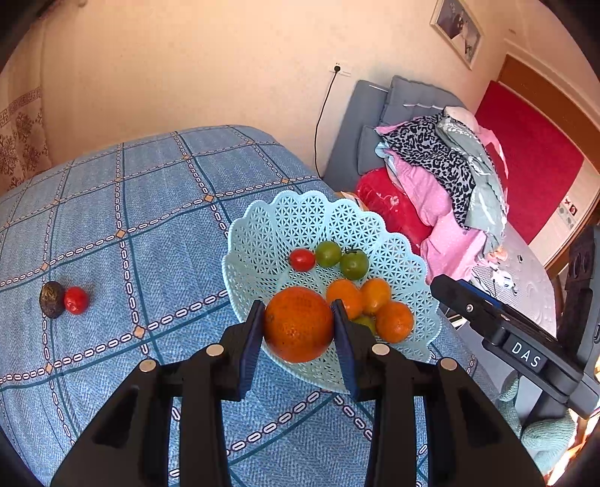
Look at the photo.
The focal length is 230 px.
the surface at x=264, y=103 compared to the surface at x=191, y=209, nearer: surface at x=191, y=209
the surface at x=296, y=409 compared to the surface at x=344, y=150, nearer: surface at x=296, y=409
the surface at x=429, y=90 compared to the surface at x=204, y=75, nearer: surface at x=204, y=75
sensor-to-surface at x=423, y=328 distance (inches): 7
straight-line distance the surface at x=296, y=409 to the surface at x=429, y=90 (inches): 74
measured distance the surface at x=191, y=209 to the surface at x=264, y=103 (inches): 41
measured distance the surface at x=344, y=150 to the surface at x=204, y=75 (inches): 40
